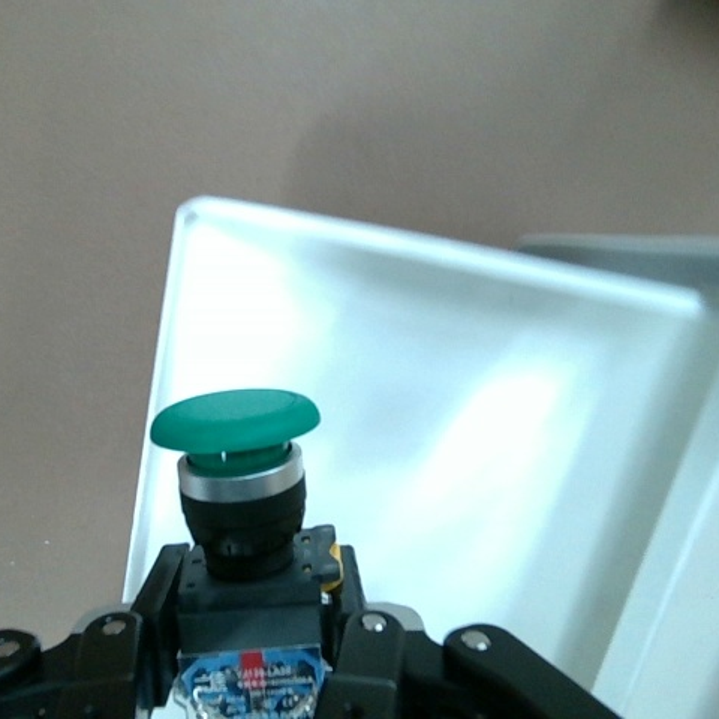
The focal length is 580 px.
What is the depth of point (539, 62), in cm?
26.1
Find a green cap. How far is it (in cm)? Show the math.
Pixel: (250, 426)
Opposite edges: (150, 432), (306, 432)
Size in the image = 306 − 150 = 156 px
True size ≈ 3.4 cm
Depth = focal length × true size ÷ size in the image = 580 × 3.4 ÷ 156 = 12.6 cm
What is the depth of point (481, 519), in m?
0.289
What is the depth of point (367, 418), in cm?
27.9
